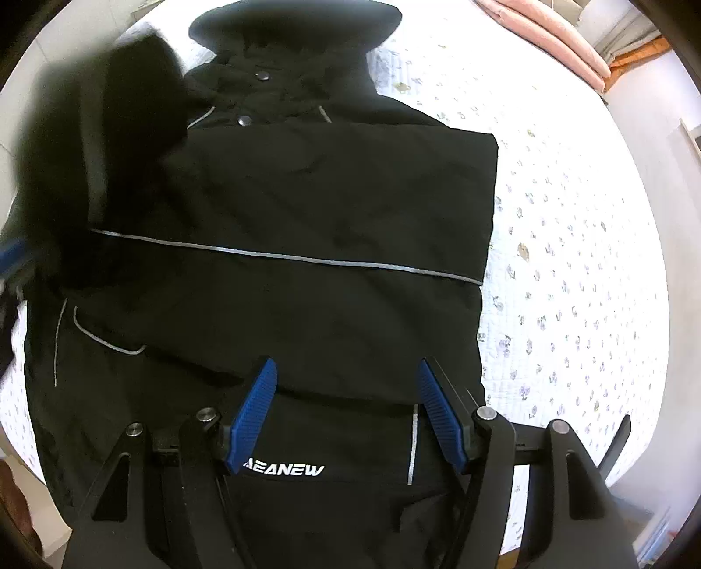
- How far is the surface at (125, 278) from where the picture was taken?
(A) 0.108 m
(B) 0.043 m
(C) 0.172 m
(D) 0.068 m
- C
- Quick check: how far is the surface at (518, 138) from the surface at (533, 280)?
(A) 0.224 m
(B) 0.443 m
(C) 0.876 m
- A
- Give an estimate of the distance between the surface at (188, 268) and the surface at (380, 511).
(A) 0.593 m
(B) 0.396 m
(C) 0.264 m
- C
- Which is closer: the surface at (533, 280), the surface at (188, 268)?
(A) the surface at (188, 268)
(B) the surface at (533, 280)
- A
